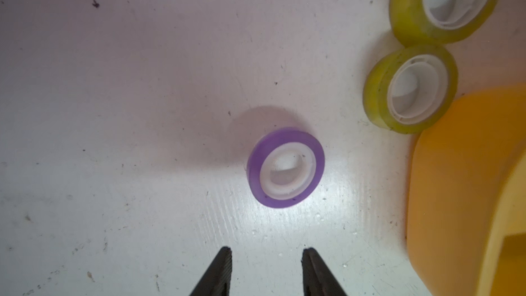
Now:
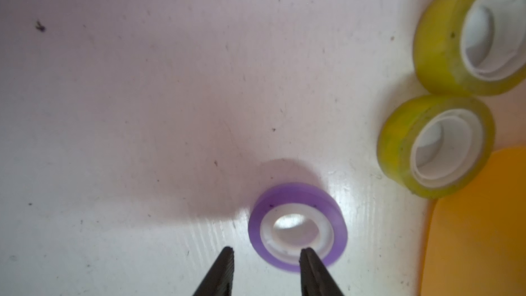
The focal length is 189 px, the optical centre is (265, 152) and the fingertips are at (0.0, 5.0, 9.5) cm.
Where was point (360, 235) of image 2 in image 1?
[351, 177]
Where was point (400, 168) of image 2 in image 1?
[380, 110]
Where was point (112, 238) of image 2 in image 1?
[146, 180]
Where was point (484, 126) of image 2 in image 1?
[447, 69]
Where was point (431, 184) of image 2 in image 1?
[407, 122]
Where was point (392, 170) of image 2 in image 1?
[375, 115]
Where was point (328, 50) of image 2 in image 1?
[318, 14]
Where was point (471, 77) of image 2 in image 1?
[434, 27]
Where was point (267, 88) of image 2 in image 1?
[270, 48]
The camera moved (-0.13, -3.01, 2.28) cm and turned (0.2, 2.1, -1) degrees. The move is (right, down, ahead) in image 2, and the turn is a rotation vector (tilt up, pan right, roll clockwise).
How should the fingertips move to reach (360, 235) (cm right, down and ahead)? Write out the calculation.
Match in image 1: (351, 177)
Lens distortion: small
With the camera's turn undone = (351, 177) rotated by (-0.2, -2.1, 1) degrees = (342, 179)
Parallax in y = 179 - 235 = -56 px
Pixels from centre = 179 - 152 = 27 px
Depth = (focal length * move down - pixels from centre * move ahead) / parallax = (189 * (-3.01) - 27 * 2.28) / (-56) = (-568.89 - 61.56) / (-56) = -630.45 / (-56) = 11.3 cm
Right of the camera ~ 5.7 cm
Down from the camera ~ 4.6 cm
Offset = (right, down, depth) - fingertips = (5.7, 4.6, 11.3) - (0.0, 5.0, 9.5) = (5.7, -0.4, 1.8) cm
Would closing now pinch that exact spot? no
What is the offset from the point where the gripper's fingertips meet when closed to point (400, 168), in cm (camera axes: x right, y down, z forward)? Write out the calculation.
Match in image 1: (380, 110)
Lens distortion: small
With the camera's turn undone = (380, 110) rotated by (-0.2, -2.1, 1) degrees = (371, 113)
Parallax in y = 113 - 168 = -55 px
Pixels from centre = 113 - 152 = -39 px
Depth = (focal length * move down - pixels from centre * move ahead) / parallax = (189 * (-3.01) - (-39) * 2.28) / (-55) = (-568.89 - (-88.92)) / (-55) = -479.97 / (-55) = 8.7 cm
Right of the camera = (x - centre x) * depth / focal length = (400 - 265) * 8.7 / 189 = 6.2 cm
Down from the camera = (y - centre y) * depth / focal length = (168 - 152) * 8.7 / 189 = 0.7 cm
Offset = (right, down, depth) - fingertips = (6.2, 0.7, 8.7) - (0.0, 5.0, 9.5) = (6.2, -4.3, -0.8) cm
Would closing now pinch that exact spot? no
